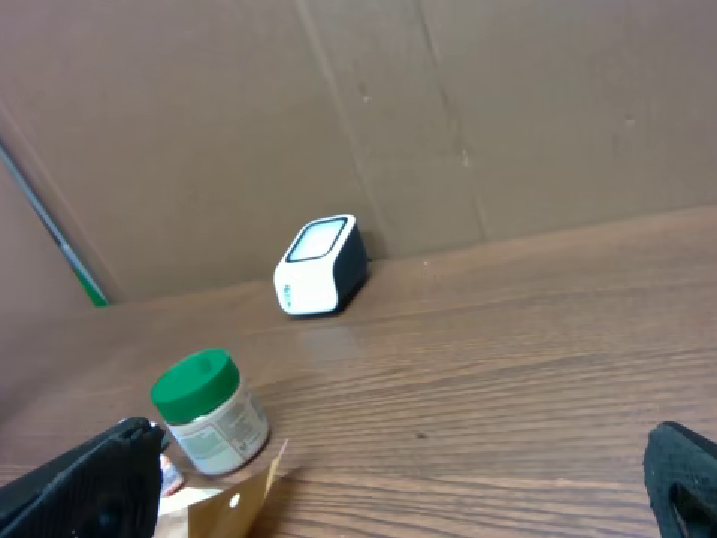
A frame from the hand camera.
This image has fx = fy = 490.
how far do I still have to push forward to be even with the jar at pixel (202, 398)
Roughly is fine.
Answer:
about 22 cm
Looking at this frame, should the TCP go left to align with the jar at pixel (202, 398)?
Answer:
yes
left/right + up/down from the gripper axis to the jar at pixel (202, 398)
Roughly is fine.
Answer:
16 cm to the left and 17 cm down
